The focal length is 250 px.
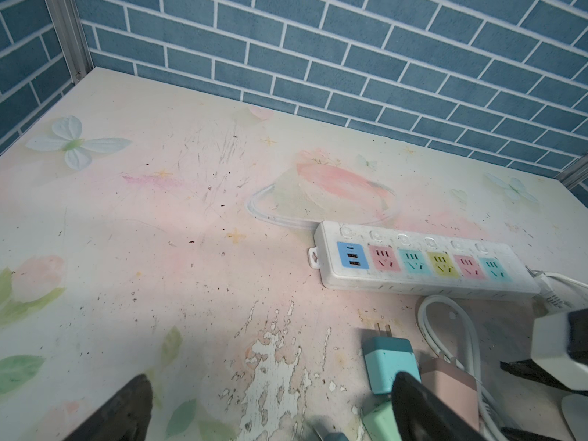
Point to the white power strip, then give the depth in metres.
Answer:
[422, 264], 0.321 metres

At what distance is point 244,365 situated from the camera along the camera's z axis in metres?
0.214

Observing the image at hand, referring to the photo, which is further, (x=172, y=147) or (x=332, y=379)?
(x=172, y=147)

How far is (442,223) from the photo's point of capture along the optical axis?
17.80 inches

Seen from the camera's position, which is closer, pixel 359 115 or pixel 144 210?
pixel 144 210

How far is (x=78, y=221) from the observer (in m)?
0.252

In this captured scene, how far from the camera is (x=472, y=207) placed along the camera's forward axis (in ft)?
1.689

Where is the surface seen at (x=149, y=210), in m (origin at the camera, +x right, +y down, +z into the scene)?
(-0.178, -0.011, 0.288)

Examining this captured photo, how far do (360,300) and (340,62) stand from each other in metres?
0.442

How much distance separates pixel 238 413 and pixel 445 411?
177 mm

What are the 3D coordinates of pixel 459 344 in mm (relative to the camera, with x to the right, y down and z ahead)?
(192, 137, 301)

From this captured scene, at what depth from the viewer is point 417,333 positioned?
0.292 meters

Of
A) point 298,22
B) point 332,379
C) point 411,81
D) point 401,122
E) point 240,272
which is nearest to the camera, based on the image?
point 332,379

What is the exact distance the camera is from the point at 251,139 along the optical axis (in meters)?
0.446

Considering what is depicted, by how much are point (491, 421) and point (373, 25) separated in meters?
0.567

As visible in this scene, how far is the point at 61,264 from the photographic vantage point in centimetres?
21.9

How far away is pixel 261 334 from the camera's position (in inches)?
9.30

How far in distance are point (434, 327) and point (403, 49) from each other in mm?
479
